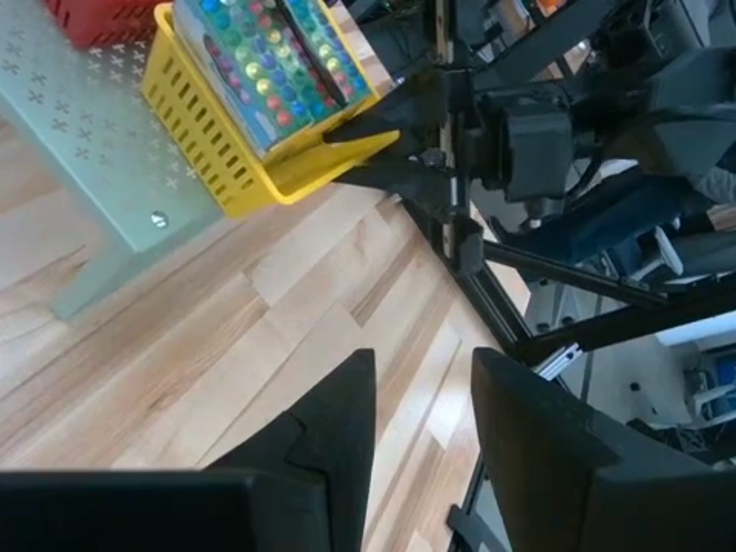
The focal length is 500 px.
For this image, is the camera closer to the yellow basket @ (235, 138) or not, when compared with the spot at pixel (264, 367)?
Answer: yes
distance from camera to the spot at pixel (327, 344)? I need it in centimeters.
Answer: around 50.9 centimeters
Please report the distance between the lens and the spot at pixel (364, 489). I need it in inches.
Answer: around 3.3 inches
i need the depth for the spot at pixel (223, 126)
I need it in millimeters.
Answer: around 254 millimeters
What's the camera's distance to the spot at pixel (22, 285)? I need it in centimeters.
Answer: around 33.4 centimeters
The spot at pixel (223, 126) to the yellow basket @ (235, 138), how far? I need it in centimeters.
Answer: around 0.9 centimeters
